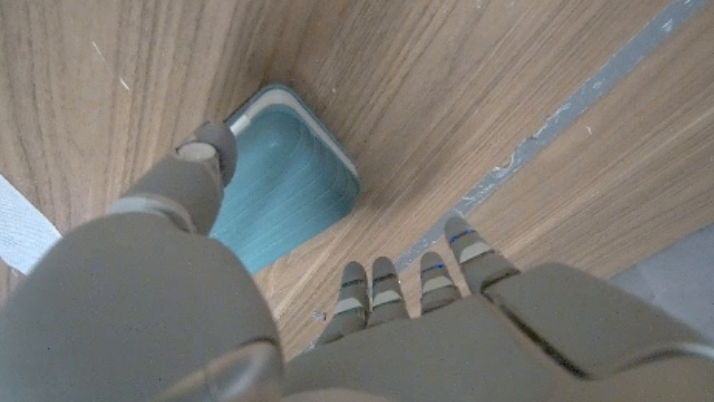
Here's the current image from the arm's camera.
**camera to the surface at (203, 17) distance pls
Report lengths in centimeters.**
Depth: 16.1 cm.

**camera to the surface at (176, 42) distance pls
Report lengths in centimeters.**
Depth: 16.5 cm.

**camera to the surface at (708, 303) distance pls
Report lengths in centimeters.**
Depth: 34.8 cm.

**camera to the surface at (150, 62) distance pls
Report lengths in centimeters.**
Depth: 16.8 cm.

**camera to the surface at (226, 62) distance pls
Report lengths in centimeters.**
Depth: 17.5 cm.

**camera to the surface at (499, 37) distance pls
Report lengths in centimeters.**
Depth: 19.7 cm.

